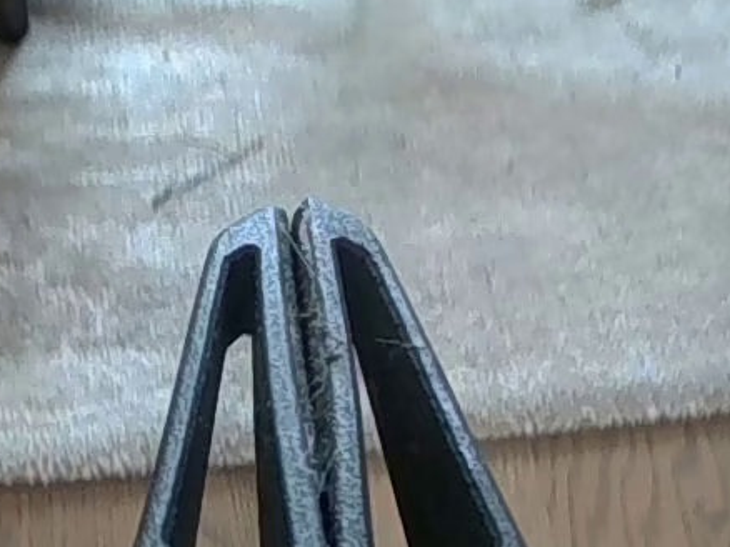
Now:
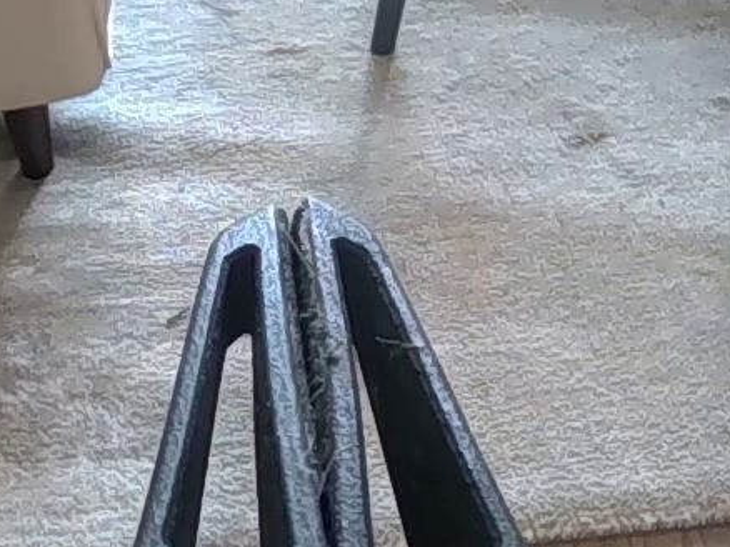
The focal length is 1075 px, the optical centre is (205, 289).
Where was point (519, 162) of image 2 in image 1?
[528, 27]
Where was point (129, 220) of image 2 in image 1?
[110, 91]
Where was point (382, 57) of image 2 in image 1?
out of view
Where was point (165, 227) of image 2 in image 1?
[149, 99]
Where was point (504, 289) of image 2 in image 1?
[508, 167]
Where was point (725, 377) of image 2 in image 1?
out of view
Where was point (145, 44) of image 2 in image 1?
out of view
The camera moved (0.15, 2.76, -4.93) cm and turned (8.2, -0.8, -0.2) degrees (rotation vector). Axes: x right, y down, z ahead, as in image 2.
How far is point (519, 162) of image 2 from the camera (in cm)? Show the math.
Match in image 1: (528, 27)
Lens distortion: small
Without the rotation = (528, 27) rotated by (-8.2, 0.8, 0.2) degrees = (537, 186)
Shift in y = 186 - 162 = 24 px
Pixels from centre = 186 - 289 = -103 px
Depth = (focal length · move down - pixels from centre · move ahead) / shift = (1075 · 2.76 - (-103) · (-4.93)) / 24 = (2967 - 507.79) / 24 = 2459.21 / 24 = 102.5 cm
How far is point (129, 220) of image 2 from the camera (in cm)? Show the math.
Match in image 1: (110, 91)
Lens distortion: small
Without the rotation = (110, 91) rotated by (-8.2, 0.8, 0.2) degrees = (127, 247)
Shift in y = 247 - 220 = 27 px
Pixels from centre = 247 - 289 = -42 px
Depth = (focal length · move down - pixels from centre · move ahead) / shift = (1075 · 2.76 - (-42) · (-4.93)) / 27 = (2967 - 207.06) / 27 = 2759.94 / 27 = 102.2 cm
